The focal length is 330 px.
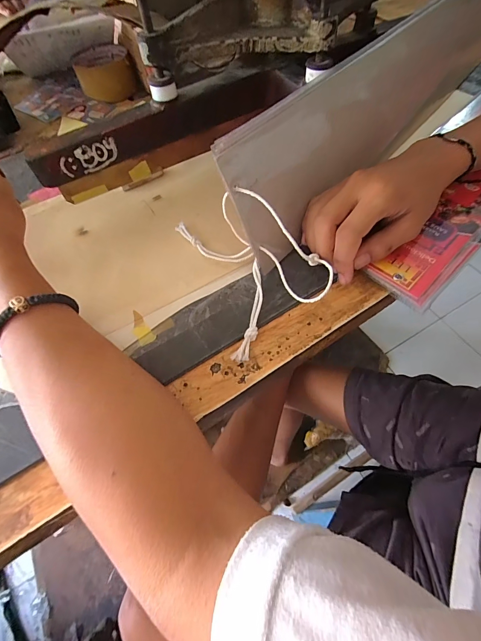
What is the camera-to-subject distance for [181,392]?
0.796 feet

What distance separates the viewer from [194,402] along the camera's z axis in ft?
0.781

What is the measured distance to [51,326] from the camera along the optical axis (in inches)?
8.25

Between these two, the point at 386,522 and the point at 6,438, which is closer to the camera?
the point at 6,438

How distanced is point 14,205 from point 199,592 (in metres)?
0.294

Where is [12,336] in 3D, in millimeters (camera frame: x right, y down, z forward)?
(-141, 8, 208)

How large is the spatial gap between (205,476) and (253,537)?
0.040 metres

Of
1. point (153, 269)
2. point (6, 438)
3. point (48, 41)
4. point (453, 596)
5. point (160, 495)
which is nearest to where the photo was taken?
point (160, 495)

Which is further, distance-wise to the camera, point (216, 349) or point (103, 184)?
point (103, 184)

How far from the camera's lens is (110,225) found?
1.076 feet

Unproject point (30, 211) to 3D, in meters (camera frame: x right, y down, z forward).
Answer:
(-0.227, -0.120, 0.350)

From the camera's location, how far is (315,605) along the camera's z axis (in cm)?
12.0

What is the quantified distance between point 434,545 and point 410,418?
0.448 feet

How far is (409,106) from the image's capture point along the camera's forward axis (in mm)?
635

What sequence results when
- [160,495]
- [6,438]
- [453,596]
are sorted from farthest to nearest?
1. [453,596]
2. [6,438]
3. [160,495]

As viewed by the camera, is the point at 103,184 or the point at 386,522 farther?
the point at 386,522

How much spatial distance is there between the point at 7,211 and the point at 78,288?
7.9 centimetres

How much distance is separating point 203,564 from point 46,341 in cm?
14.6

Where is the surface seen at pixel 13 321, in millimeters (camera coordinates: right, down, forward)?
(-143, -1, 211)

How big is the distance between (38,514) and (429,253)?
338mm

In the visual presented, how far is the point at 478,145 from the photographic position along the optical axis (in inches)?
11.72

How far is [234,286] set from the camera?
0.281m

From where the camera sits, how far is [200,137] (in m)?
0.312
